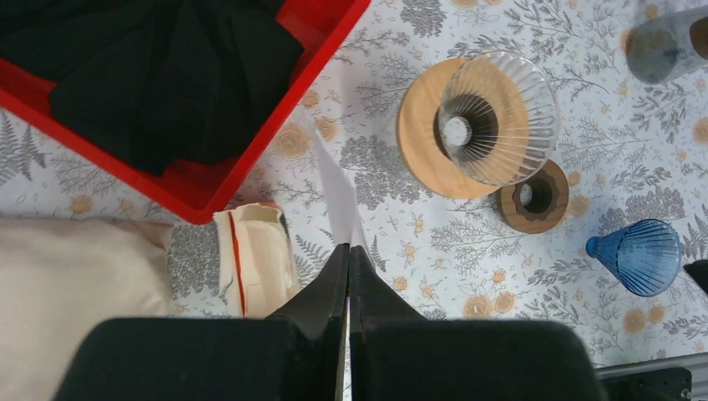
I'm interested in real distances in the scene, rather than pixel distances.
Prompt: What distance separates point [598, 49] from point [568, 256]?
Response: 28.8 cm

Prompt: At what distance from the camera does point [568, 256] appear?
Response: 50.1 cm

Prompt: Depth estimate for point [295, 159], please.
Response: 42.1 cm

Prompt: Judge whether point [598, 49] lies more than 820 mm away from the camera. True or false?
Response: False

